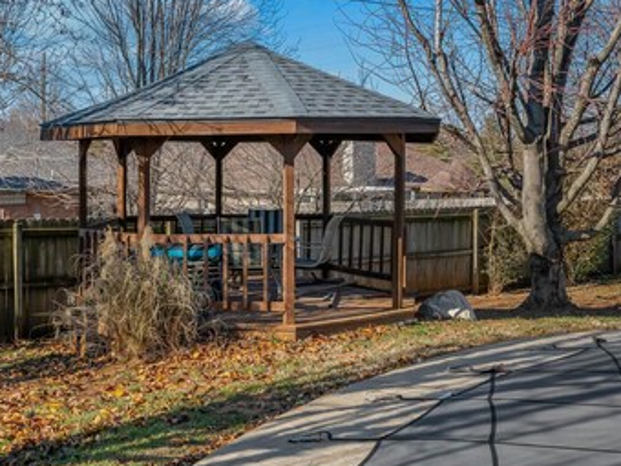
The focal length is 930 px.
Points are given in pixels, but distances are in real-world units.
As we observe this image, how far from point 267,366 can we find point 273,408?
134 centimetres

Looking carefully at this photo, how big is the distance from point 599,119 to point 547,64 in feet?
2.78

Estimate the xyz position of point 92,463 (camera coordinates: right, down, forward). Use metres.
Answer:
(-1.18, 1.25, 5.02)

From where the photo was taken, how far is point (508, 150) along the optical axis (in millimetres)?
10725

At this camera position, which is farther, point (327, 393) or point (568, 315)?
point (568, 315)

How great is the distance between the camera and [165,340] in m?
7.99

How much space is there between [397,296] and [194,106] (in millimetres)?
2968

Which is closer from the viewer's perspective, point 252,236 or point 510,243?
point 252,236

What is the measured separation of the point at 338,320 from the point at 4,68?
5.00 metres

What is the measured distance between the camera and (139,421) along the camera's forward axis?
585 cm

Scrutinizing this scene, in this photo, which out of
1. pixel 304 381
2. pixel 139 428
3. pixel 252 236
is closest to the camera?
pixel 139 428

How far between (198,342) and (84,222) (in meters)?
2.71

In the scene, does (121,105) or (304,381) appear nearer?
(304,381)

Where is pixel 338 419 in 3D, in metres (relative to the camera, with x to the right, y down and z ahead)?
(0.17, 1.12, 5.62)

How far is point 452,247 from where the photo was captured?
567 inches

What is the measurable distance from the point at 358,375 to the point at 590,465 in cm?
267

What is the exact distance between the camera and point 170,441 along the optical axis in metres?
5.41

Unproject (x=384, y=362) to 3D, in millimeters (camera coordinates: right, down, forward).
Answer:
(588, 1035, 7471)

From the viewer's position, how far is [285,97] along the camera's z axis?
9.11 metres

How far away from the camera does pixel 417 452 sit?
4816mm

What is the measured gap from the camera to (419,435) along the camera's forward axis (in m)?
5.11

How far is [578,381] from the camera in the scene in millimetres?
6324

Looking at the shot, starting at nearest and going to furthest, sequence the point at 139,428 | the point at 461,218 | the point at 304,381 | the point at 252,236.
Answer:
the point at 139,428, the point at 304,381, the point at 252,236, the point at 461,218
